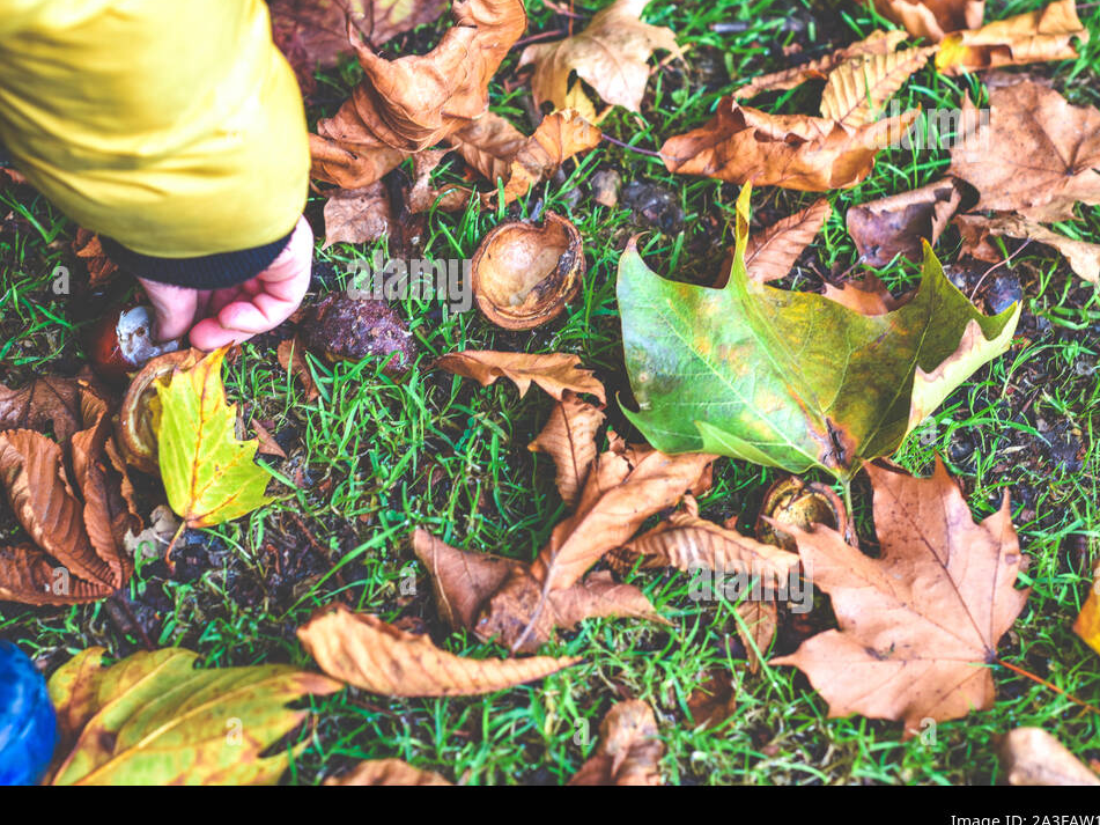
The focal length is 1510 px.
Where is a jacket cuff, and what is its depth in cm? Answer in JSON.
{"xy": [198, 266], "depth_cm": 59.9}
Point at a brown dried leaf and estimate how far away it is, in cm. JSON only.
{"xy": [408, 658], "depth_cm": 60.2}
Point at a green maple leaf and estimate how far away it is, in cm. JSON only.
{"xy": [794, 362], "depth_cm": 64.4}
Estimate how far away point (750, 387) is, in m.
0.640
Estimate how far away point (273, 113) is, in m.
0.560
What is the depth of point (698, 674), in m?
0.629
